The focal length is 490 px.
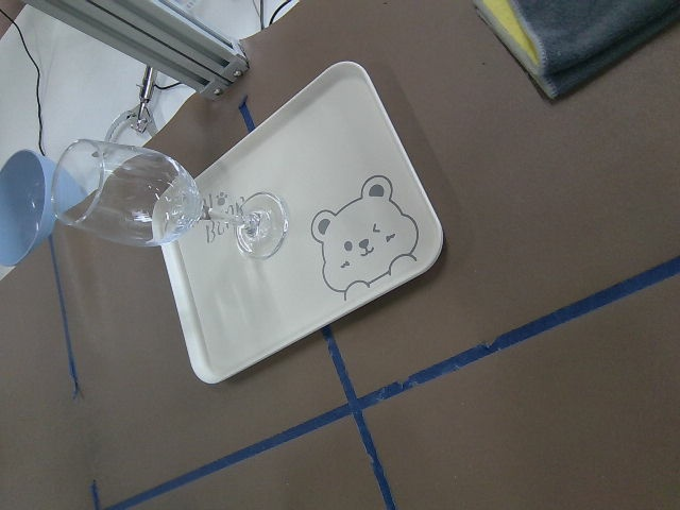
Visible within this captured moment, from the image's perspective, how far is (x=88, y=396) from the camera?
63.8cm

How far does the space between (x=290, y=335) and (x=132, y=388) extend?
252 mm

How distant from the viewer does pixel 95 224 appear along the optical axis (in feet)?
1.164

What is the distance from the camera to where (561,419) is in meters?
0.341

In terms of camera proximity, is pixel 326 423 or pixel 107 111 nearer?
pixel 326 423

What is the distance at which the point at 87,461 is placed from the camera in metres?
0.624

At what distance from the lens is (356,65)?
0.458 meters

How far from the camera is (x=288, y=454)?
46.0 centimetres

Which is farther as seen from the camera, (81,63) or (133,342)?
(81,63)

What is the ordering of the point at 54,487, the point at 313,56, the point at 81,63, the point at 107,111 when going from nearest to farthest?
the point at 313,56, the point at 54,487, the point at 107,111, the point at 81,63

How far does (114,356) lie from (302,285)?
1.003 feet

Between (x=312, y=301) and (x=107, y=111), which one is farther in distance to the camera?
(x=107, y=111)

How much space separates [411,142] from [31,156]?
697mm

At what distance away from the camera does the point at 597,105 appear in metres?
0.352

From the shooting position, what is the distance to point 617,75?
34.7cm

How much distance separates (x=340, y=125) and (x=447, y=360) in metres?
0.237

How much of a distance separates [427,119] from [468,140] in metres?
0.043

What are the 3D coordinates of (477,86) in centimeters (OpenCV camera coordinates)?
(11.2, -13.7, 40.2)

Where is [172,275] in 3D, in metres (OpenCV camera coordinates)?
(-0.192, 0.025, 0.558)

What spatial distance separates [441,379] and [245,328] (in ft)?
0.695

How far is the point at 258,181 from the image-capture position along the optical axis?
51.7 centimetres

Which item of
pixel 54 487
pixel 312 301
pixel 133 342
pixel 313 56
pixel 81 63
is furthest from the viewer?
pixel 81 63

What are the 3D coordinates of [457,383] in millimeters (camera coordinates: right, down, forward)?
(90, 101, 383)
